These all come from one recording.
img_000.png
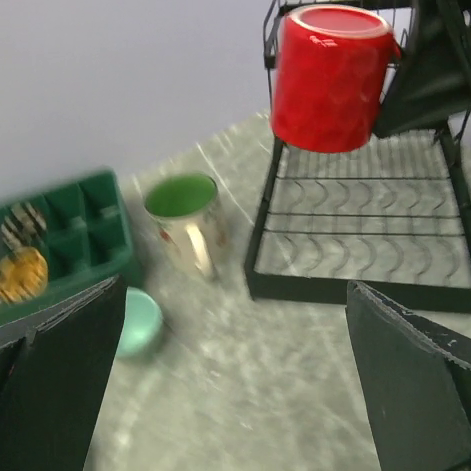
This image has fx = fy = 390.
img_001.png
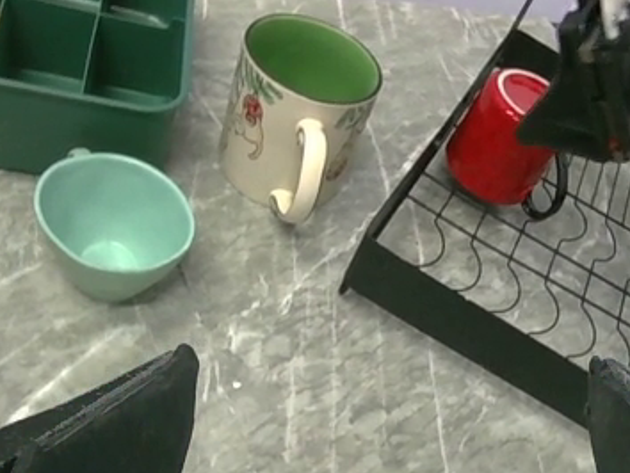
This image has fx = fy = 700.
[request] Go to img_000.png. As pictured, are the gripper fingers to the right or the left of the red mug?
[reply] Left
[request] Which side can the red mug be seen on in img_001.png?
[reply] Right
